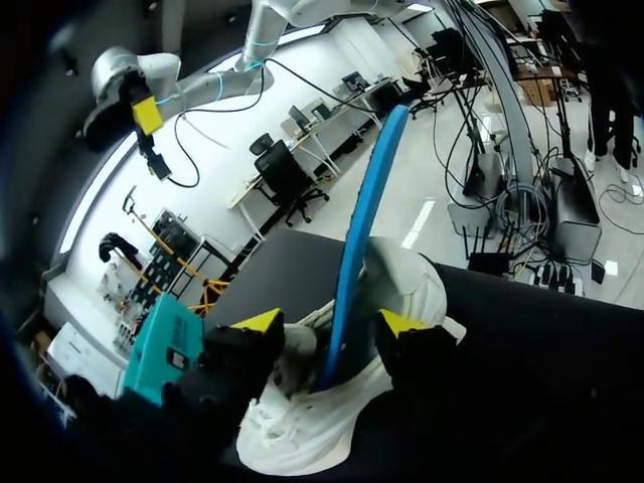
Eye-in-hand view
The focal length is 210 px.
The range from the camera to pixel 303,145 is 3.2 m.
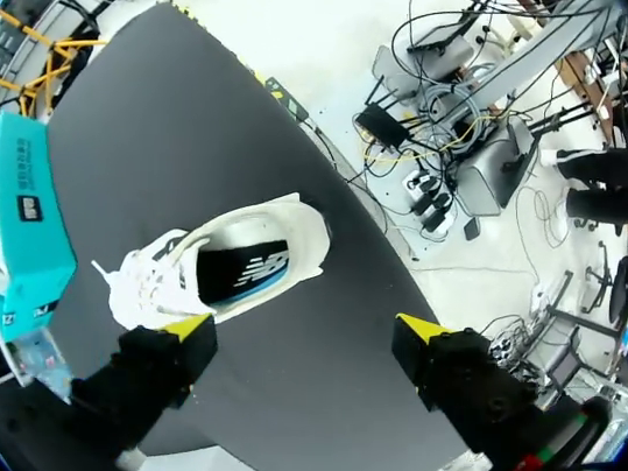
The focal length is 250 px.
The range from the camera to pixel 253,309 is 0.3 m.
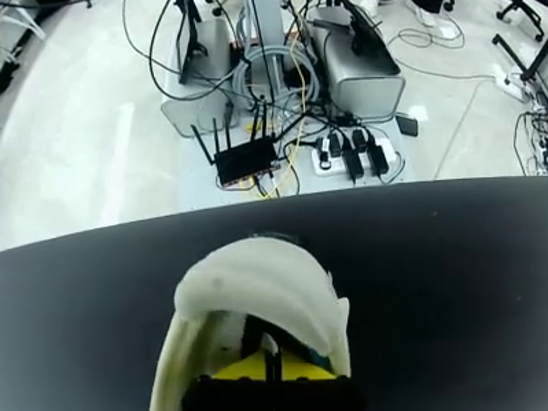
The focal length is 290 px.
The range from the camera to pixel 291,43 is 0.8 m.
